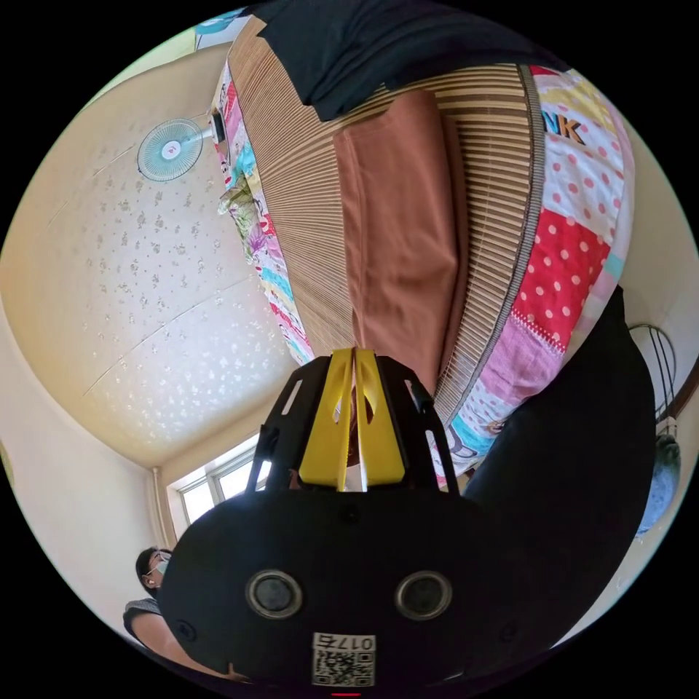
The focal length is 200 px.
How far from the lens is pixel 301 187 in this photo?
323 millimetres

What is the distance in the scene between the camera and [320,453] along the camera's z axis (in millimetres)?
66

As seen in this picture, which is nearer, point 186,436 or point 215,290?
point 215,290

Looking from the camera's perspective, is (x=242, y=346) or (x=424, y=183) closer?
(x=424, y=183)

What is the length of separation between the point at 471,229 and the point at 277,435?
0.207 m

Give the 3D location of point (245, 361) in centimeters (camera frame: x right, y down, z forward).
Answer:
(-84.4, 2.5, 154.3)

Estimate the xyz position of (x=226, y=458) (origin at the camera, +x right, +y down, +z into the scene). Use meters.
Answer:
(-1.210, 0.984, 1.653)

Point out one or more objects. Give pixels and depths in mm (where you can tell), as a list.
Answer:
- striped bamboo mat [306, 218]: 383 mm
- patchwork quilt [561, 262]
- small fan [170, 151]
- brown pants [400, 226]
- black sleeve [575, 466]

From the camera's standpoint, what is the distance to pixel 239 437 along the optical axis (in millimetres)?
1706

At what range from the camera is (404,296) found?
259mm

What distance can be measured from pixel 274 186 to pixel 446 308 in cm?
56.4

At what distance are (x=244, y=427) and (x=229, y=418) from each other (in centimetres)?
18.3

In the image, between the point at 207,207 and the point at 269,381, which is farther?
the point at 269,381

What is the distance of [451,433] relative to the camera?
325 mm

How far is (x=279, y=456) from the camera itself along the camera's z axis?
6.3cm

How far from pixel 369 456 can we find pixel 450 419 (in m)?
0.302

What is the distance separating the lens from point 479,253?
14.5cm

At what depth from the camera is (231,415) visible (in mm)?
1746
